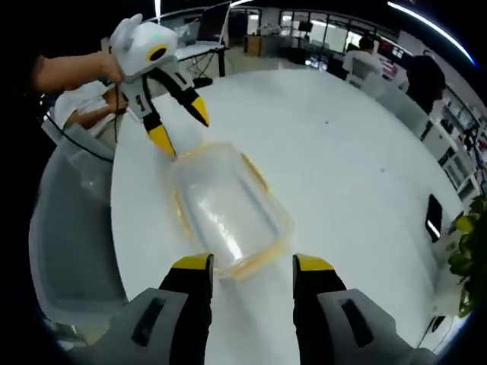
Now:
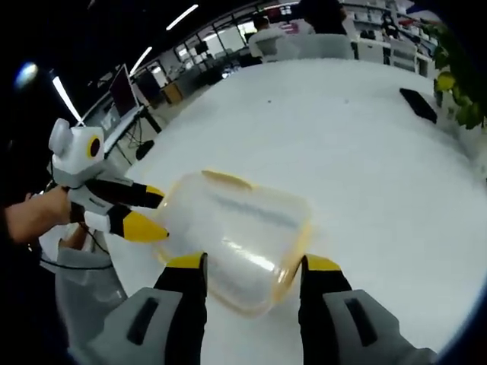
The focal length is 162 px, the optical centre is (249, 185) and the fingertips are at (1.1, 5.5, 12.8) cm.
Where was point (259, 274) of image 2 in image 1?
[227, 256]
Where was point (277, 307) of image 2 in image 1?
[230, 279]
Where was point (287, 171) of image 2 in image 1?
[300, 191]
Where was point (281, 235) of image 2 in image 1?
[261, 237]
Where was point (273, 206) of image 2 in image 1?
[273, 210]
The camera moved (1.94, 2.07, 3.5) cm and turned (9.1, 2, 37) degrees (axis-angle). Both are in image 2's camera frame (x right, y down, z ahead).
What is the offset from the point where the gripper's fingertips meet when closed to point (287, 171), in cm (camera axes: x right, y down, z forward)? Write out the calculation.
In image 1: (300, 191)
Lens distortion: small
Corrected for the turn = (300, 191) rotated by (-9.1, -2, -37) degrees = (296, 185)
Parallax in y = 185 - 171 = 14 px
Pixels from centre = 185 - 185 = 0 px
Depth = (focal length × move down - pixels from centre × move ahead) / parallax = (162 × 2.07 - 0 × 3.5) / 14 = (335.34 - 0) / 14 = 335.34 / 14 = 24.0 cm
Right of the camera = (x - centre x) × depth / focal length = (287 - 249) × 24.0 / 162 = 5.6 cm
Down from the camera = (y - centre y) × depth / focal length = (171 - 185) × 24.0 / 162 = -2.1 cm
From the fingertips = (right, down, depth) - fingertips = (5.6, -2.1, 24.0) - (1.1, 5.5, 12.8) = (4.5, -7.6, 11.2) cm
Would closing now pinch that exact spot? no
